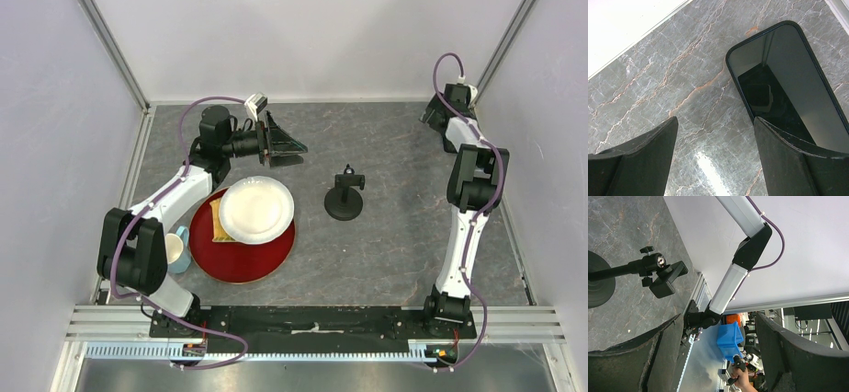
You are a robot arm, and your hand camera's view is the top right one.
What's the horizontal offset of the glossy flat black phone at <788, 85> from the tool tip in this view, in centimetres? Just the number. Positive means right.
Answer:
+6.8
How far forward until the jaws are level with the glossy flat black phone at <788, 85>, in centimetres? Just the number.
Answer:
2.4
